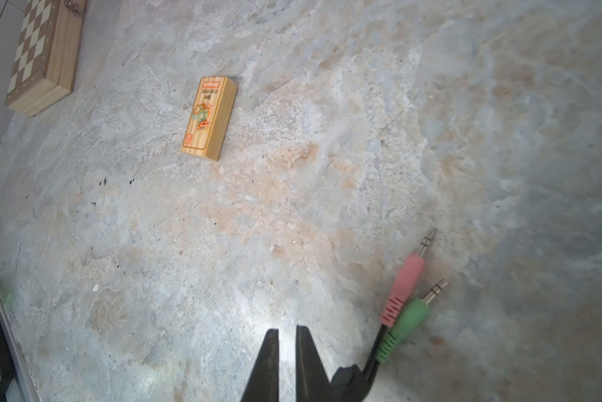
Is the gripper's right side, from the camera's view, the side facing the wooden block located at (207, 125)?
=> no
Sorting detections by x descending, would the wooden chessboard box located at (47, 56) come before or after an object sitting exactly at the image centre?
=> after
